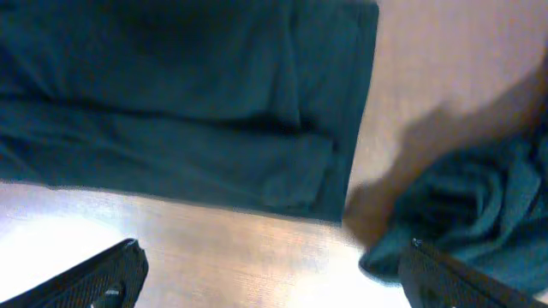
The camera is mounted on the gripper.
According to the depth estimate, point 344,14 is 30 cm from the camera.
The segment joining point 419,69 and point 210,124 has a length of 23 cm.
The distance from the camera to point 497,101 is 28 cm.
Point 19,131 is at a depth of 30 cm.
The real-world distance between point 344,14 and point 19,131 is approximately 38 cm.
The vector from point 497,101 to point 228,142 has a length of 28 cm.
